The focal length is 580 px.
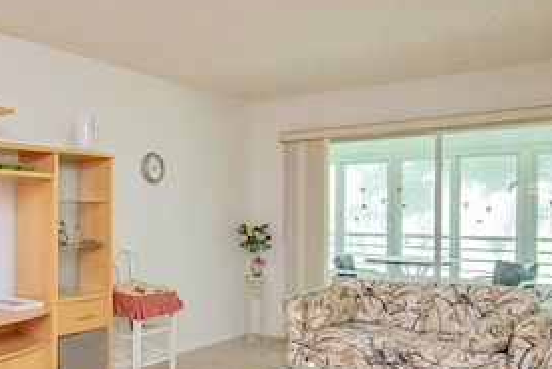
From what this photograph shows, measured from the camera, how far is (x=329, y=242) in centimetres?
607

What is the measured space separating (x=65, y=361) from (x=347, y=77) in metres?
3.41

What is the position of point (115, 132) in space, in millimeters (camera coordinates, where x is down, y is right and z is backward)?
(-430, -1326, -4615)

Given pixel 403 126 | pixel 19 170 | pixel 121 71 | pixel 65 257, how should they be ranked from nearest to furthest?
pixel 19 170
pixel 65 257
pixel 121 71
pixel 403 126

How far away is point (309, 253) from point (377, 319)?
1.37m

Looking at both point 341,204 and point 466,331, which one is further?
point 341,204

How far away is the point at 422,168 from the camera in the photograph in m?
5.71

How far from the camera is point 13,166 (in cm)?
334

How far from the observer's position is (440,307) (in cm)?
465

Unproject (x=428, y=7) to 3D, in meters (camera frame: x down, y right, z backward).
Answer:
(-1.01, 0.82, -3.66)

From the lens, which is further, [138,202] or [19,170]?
[138,202]

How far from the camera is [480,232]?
5469 mm

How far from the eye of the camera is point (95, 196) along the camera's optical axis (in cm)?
402

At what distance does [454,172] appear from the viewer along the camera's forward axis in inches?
219

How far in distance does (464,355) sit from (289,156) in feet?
9.18

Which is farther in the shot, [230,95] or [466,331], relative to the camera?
[230,95]

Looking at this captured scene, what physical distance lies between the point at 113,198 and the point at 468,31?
2.71 metres

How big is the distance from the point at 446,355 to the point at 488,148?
2.14 m

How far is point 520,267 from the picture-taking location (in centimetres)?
528

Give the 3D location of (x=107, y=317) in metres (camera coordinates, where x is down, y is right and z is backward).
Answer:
(0.94, -1.20, -3.92)

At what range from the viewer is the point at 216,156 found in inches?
231

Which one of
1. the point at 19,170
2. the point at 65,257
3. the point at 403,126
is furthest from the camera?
the point at 403,126

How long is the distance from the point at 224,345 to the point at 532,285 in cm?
267
